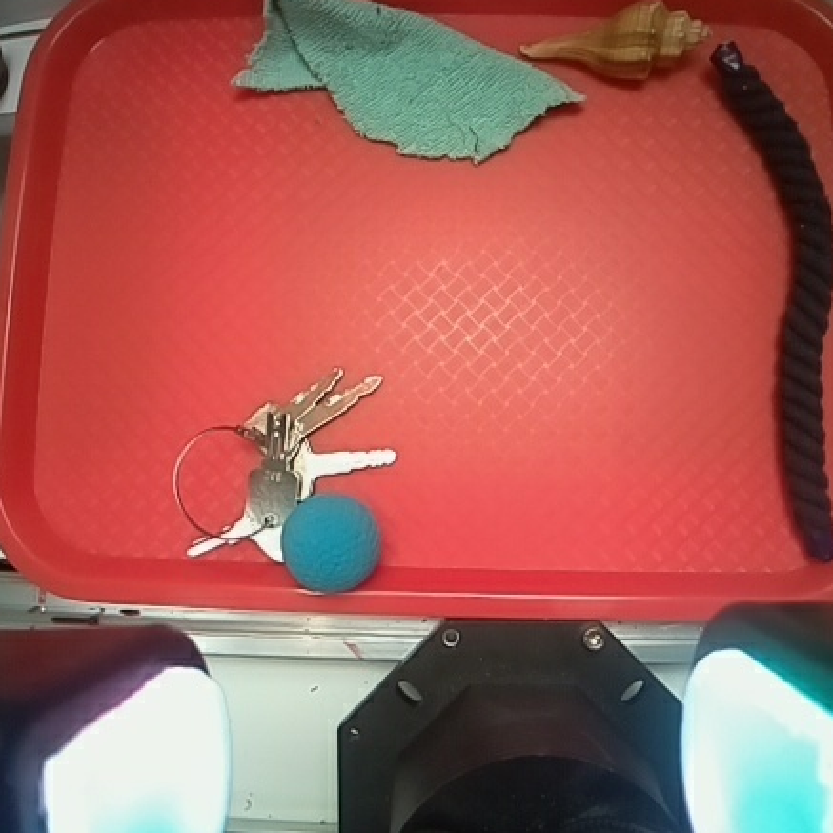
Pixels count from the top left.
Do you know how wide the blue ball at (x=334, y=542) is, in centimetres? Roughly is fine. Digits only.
4

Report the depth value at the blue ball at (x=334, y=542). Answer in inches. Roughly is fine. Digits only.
11

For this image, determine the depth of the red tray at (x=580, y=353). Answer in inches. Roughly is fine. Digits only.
12

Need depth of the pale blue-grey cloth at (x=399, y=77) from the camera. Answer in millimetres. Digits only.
310

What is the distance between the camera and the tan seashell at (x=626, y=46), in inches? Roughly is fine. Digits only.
12

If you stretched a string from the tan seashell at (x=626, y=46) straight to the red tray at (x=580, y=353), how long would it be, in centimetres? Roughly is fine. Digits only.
15

